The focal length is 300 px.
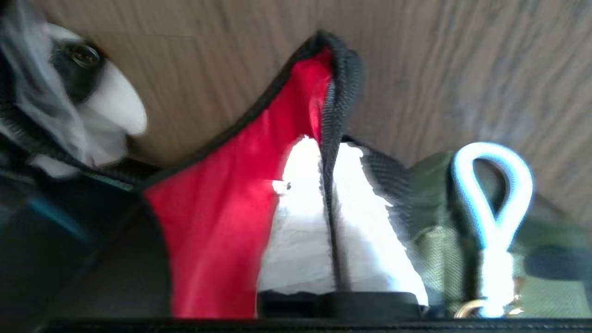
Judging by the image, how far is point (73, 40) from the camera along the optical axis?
0.827 ft

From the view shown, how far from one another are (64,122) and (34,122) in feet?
0.102

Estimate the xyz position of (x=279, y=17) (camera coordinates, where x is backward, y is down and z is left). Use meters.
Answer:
(-0.172, -0.087, 0.011)

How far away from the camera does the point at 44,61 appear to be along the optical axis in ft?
0.840

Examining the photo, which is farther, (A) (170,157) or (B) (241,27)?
(A) (170,157)

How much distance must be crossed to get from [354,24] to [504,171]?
0.132 m

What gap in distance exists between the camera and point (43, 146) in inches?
11.78

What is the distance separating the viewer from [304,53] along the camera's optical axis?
6.98 inches

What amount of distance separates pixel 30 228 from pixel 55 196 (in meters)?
0.040

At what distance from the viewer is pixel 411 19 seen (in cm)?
14.4

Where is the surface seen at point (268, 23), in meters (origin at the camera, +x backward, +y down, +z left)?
(-0.177, -0.087, 0.018)

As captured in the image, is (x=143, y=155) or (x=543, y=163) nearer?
(x=543, y=163)

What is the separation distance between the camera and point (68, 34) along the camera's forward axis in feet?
0.828

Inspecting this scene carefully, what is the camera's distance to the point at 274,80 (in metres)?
0.206

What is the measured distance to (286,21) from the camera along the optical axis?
17.2 centimetres

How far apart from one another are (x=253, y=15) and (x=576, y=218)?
0.782ft
